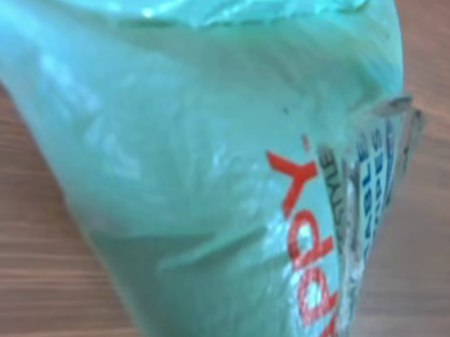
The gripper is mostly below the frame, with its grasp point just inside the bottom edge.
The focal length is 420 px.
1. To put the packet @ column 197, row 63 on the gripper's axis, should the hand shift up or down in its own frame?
up
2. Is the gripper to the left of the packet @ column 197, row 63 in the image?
no
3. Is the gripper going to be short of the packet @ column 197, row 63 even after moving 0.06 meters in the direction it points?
no
